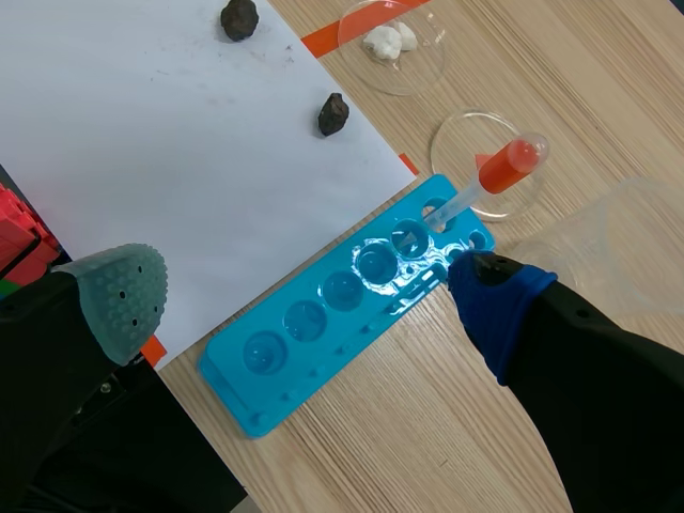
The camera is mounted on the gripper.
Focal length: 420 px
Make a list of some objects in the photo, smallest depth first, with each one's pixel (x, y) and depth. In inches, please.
plastic tube with red cap: [522, 156]; 5.9 in
blue plastic test tube rack: [267, 362]; 7.7 in
red plastic block: [19, 223]; 8.6 in
white sheet of paper: [122, 121]; 10.5 in
dark brown rock: [335, 112]; 11.2 in
white rock: [385, 42]; 12.6 in
white rock: [409, 42]; 13.0 in
clear glass petri dish: [468, 136]; 13.0 in
clear glass petri dish: [414, 72]; 13.2 in
clear plastic beaker: [623, 251]; 13.3 in

